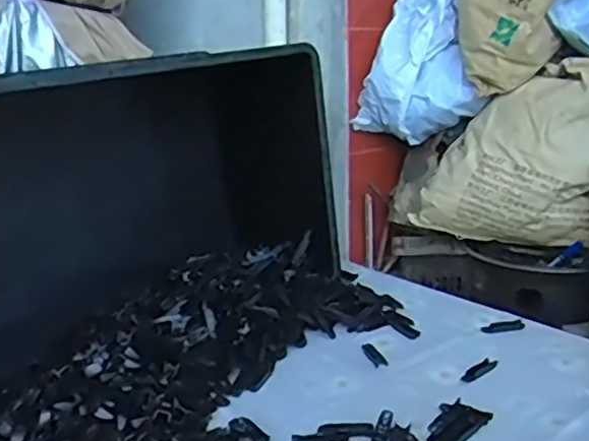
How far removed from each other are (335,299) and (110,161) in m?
0.483

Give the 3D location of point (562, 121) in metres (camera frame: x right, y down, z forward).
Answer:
(0.448, -0.166, 1.142)

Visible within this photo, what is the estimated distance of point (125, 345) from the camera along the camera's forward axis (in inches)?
35.57

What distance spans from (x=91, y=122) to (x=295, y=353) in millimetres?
552

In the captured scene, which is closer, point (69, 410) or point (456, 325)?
point (69, 410)

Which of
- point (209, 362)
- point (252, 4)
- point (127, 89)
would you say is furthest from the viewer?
point (252, 4)

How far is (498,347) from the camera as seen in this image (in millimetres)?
969

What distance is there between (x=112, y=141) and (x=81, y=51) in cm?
37.7

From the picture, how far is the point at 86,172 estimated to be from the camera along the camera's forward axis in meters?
1.262

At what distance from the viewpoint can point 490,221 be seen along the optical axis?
1194 millimetres

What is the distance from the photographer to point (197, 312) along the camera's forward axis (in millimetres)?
1003

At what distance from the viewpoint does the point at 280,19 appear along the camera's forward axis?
1.445 m

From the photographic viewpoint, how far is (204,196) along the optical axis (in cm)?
130.4

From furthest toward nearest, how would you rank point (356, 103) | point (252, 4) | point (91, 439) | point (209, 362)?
point (252, 4), point (356, 103), point (209, 362), point (91, 439)

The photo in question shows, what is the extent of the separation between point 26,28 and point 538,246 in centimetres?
112.0

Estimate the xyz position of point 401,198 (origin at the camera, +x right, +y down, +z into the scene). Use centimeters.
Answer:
(21.3, -4.4, 138.0)

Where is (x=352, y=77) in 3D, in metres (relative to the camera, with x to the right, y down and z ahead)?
(0.113, -0.277, 1.346)

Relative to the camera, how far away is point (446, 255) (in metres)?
1.301

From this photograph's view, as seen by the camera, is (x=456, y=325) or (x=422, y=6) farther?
(x=422, y=6)

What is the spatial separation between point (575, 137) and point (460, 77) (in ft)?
0.777

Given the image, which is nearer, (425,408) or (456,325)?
(425,408)

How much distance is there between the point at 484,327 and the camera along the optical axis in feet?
3.380

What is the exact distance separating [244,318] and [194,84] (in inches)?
16.65
